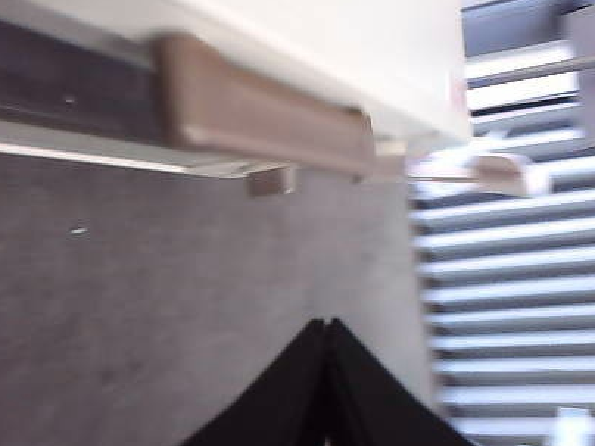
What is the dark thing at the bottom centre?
the robot's gripper
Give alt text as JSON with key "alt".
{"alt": "Blurry, tilted close-up of a tan bar along a white edge, with a grey surface and pale horizontal slats"}
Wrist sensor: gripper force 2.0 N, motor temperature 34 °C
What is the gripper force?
2.0 N
Tell which is farther away: the point at 255,221 or the point @ 262,121.
point at 255,221
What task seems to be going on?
The task isn't clear, but the gripper is near a white-edged object with a tan bar.
Is the point at 287,31 at a shallower depth than the point at 586,228? Reply YES or NO.
YES
